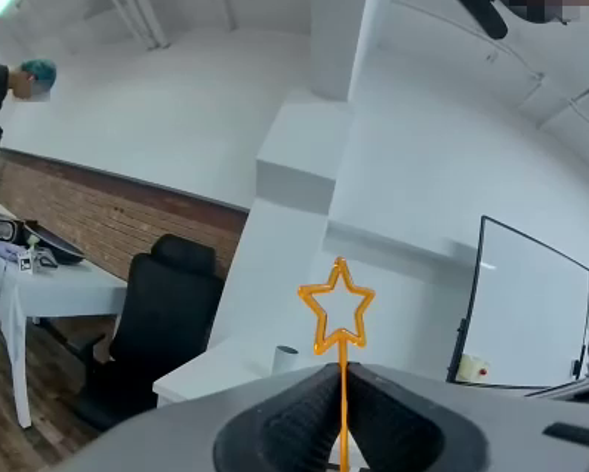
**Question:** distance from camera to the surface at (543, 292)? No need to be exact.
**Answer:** 0.8 metres.

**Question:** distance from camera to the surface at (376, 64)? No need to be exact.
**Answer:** 1.5 metres.

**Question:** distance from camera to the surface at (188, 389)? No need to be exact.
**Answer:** 0.5 metres.

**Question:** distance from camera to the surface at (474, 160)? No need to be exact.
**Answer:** 1.2 metres.

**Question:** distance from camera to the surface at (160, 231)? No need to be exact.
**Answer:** 1.4 metres.

